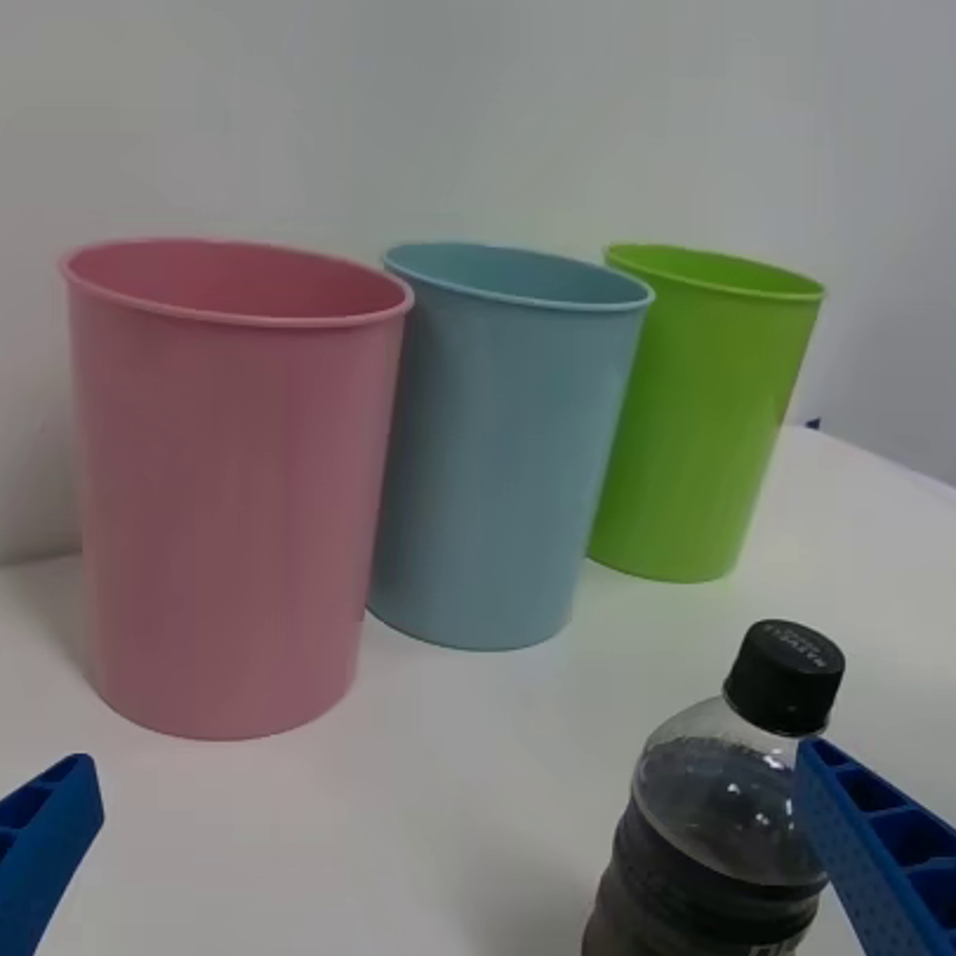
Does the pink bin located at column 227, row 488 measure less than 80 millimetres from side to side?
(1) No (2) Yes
1
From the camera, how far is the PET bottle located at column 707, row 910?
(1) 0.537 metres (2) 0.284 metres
2
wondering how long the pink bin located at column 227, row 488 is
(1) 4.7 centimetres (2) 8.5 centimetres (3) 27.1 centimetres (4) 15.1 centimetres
3
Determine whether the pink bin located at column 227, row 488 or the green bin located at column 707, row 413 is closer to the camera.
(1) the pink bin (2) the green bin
1
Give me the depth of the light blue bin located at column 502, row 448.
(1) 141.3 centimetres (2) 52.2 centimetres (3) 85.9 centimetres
2
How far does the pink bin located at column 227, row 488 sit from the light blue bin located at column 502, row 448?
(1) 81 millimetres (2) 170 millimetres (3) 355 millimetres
2
